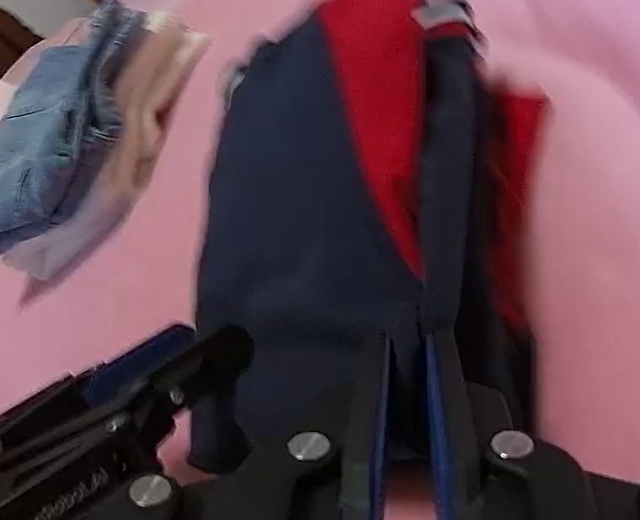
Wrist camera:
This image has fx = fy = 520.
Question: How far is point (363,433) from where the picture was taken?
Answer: 3.4 inches.

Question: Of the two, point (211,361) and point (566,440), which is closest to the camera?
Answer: Point (566,440).

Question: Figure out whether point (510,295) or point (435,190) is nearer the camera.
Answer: Point (435,190).

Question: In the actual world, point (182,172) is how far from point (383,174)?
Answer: 11.8 inches.

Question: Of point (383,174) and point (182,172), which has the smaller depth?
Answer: Point (383,174).

